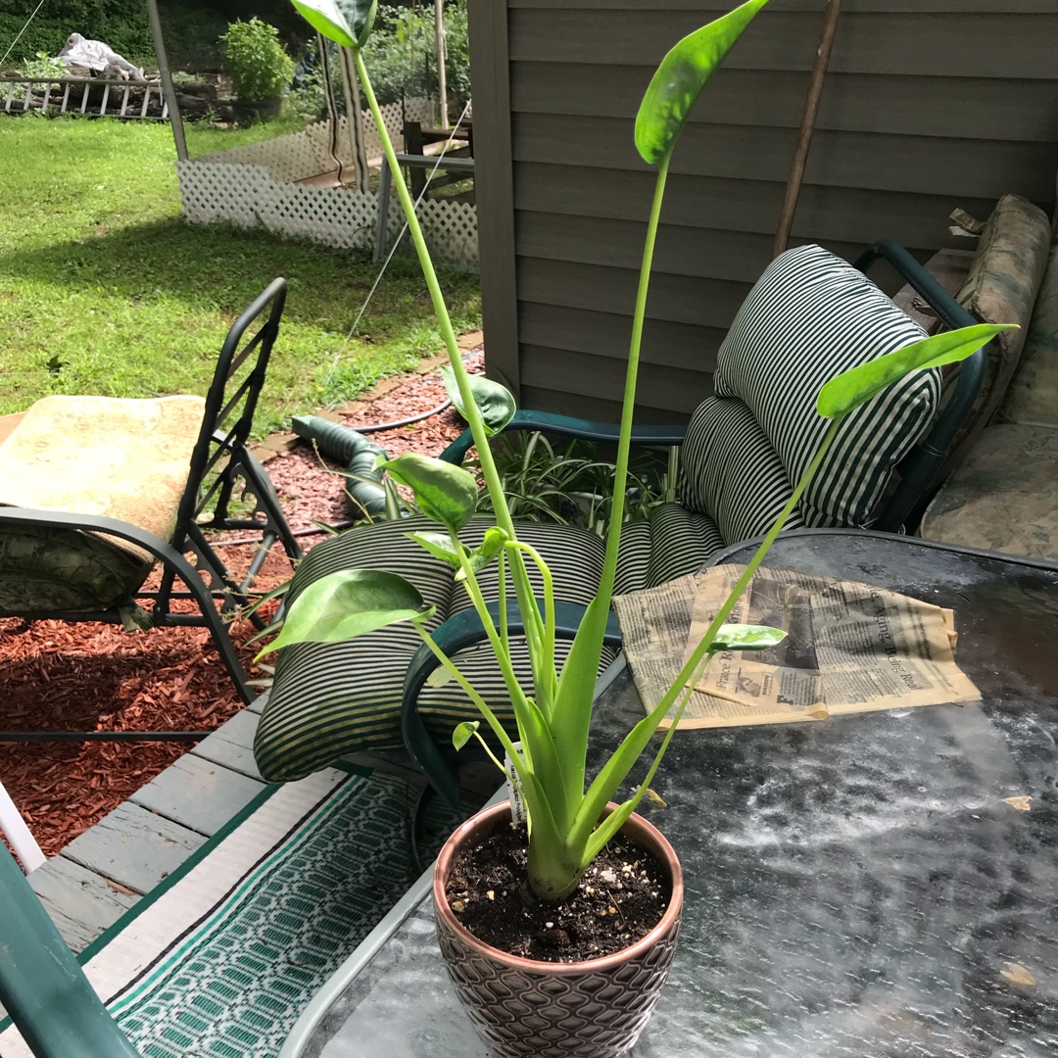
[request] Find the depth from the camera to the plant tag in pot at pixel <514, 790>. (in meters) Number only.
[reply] 0.983
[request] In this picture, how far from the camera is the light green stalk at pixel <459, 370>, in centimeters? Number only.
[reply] 94.9
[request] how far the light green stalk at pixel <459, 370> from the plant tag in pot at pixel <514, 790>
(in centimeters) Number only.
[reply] 28.9
